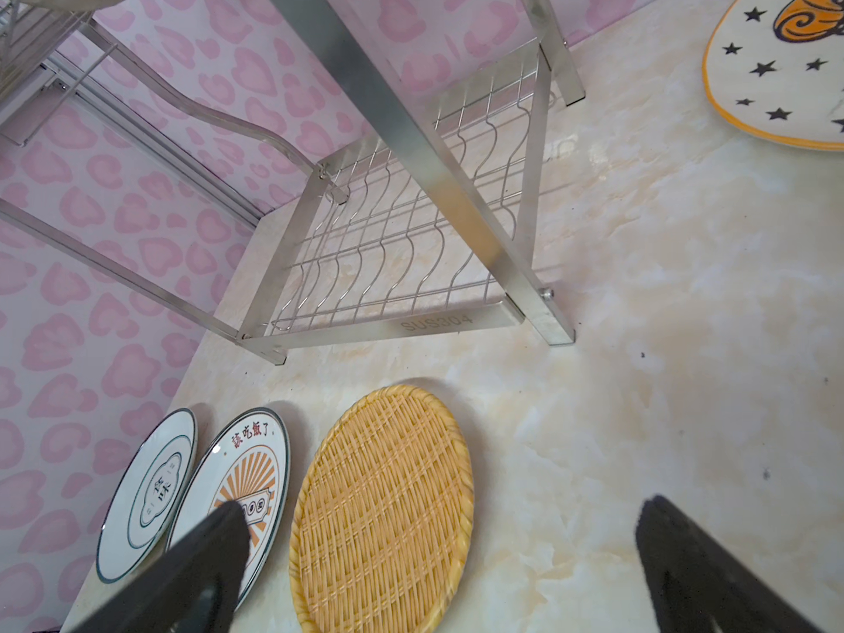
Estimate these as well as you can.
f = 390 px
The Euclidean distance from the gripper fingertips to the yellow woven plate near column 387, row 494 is 23.9 cm.
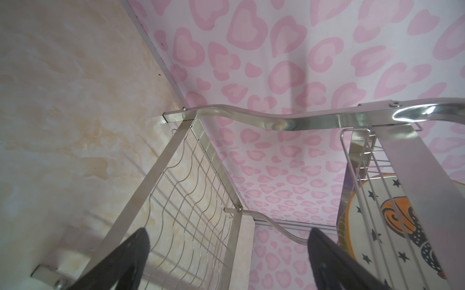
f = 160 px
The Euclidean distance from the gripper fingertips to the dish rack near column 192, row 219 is 34.8 cm.
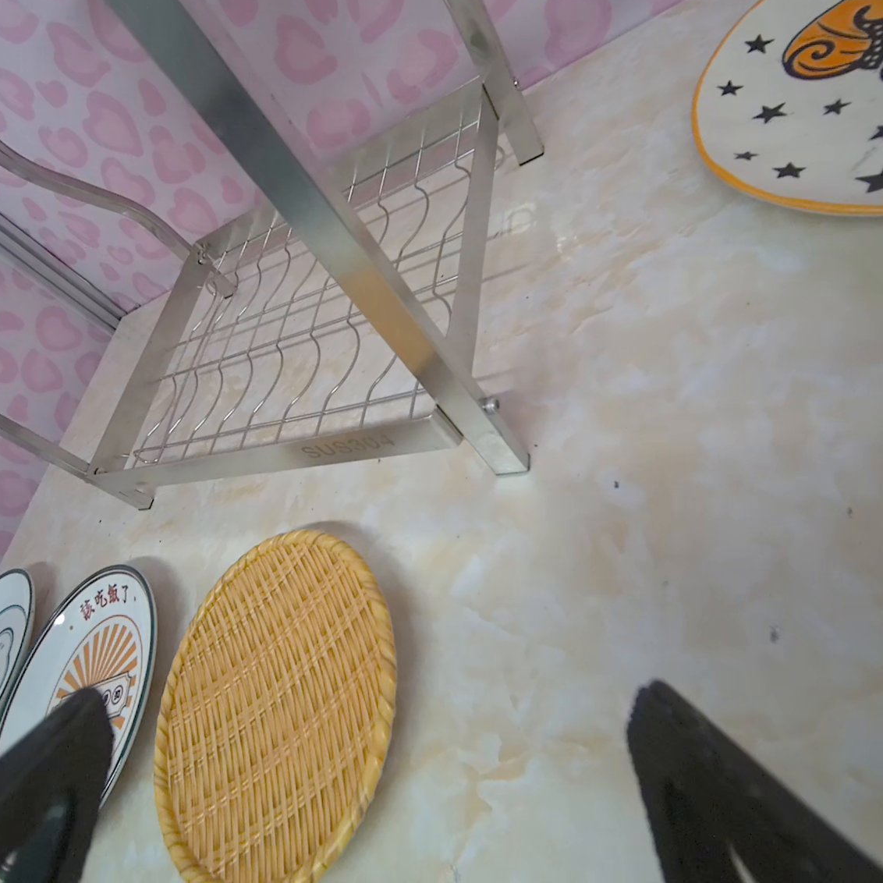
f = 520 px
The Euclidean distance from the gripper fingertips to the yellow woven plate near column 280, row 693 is 24.1 cm.
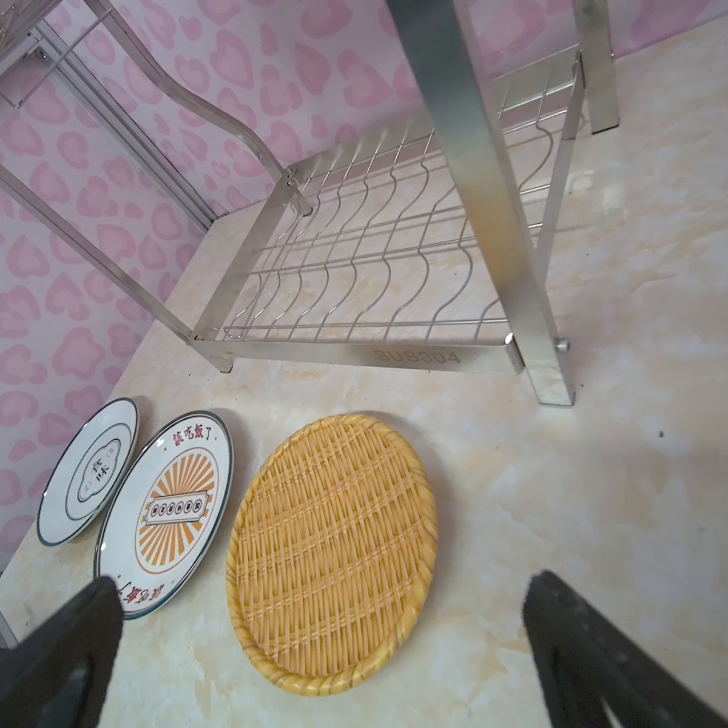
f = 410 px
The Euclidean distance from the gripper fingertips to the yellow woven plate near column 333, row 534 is 22.2 cm.
